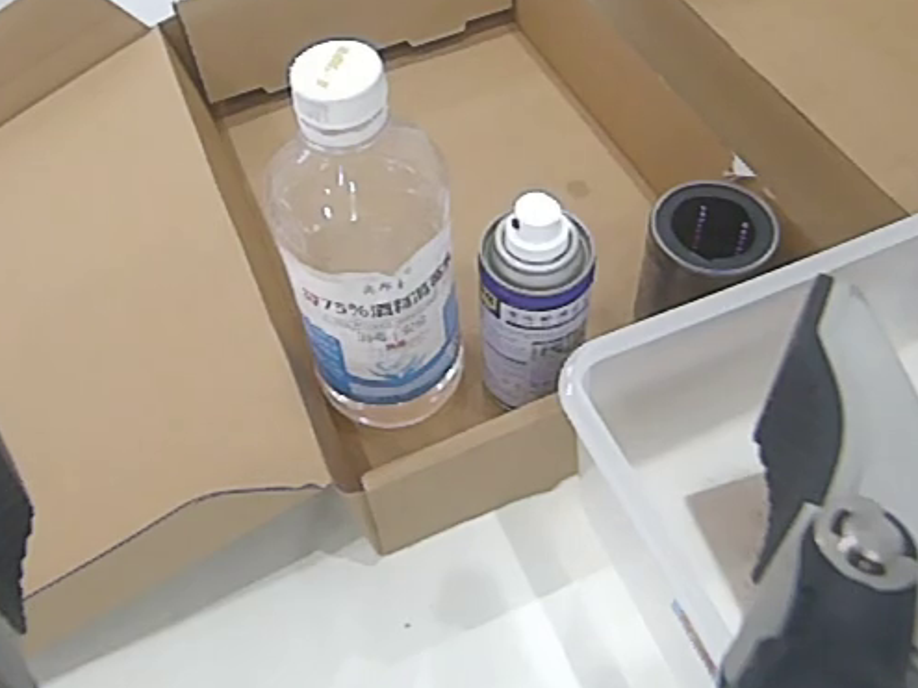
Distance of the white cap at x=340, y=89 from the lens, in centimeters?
27.4 cm.
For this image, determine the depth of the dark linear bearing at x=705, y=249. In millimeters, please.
380 mm.
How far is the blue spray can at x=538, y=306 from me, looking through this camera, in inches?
13.2 in.
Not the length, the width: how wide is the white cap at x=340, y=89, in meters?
0.030 m.
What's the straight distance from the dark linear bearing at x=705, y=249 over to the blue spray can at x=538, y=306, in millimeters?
95 mm.
